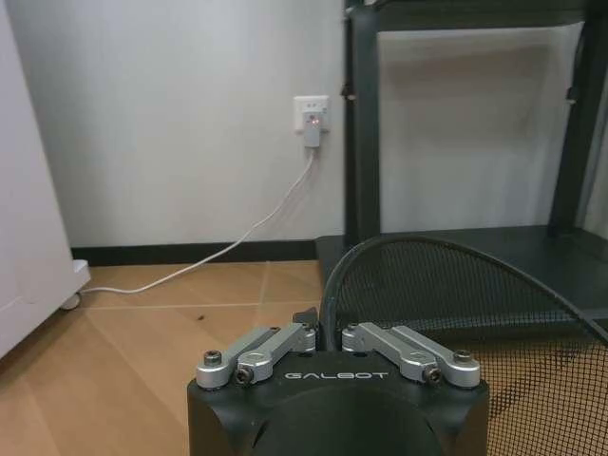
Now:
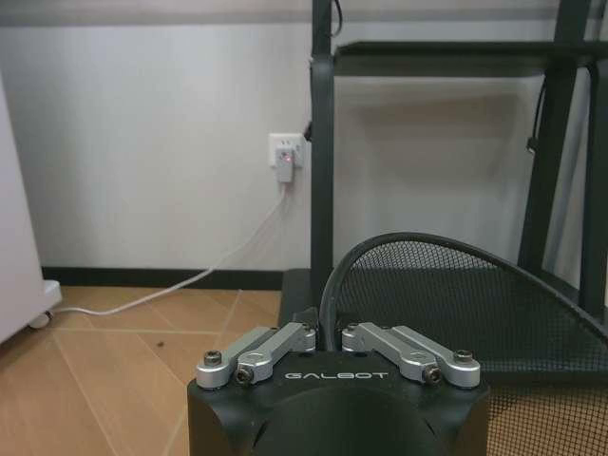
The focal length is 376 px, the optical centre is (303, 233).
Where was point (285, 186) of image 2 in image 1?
[313, 151]
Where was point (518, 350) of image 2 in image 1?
[573, 300]
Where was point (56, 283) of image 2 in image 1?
[84, 262]
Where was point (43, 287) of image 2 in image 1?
[73, 267]
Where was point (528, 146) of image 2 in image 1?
[567, 97]
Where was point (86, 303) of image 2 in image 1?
[114, 282]
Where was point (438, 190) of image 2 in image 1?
[468, 149]
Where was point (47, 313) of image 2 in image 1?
[77, 294]
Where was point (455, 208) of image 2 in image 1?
[485, 167]
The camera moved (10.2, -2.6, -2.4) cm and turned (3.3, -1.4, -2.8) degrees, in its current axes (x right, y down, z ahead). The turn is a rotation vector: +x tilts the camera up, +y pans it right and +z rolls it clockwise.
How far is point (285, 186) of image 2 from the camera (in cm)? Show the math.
Same point in image 1: (313, 151)
Lens distortion: small
Corrected for the turn = (313, 151) rotated by (-3.3, 1.4, 2.8) degrees = (325, 174)
Shift in x = 325 − 285 = 40 px
Pixels from centre = 325 − 303 = 22 px
Depth = (focal length × move right − pixels from centre × move ahead) ÷ shift = (376 × 10.2 − 22 × (-2.4)) ÷ 40 = (3835.2 − (-52.8)) ÷ 40 = 3888 ÷ 40 = 97.2 cm
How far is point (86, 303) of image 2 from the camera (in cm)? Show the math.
Same point in image 1: (114, 282)
Lens distortion: small
Corrected for the turn = (114, 282) rotated by (-3.3, 1.4, 2.8) degrees = (121, 294)
Shift in x = 121 − 86 = 35 px
Pixels from centre = 121 − 303 = -182 px
Depth = (focal length × move right − pixels from centre × move ahead) ÷ shift = (376 × 10.2 − (-182) × (-2.4)) ÷ 35 = (3835.2 − 436.8) ÷ 35 = 3398.4 ÷ 35 = 97.1 cm
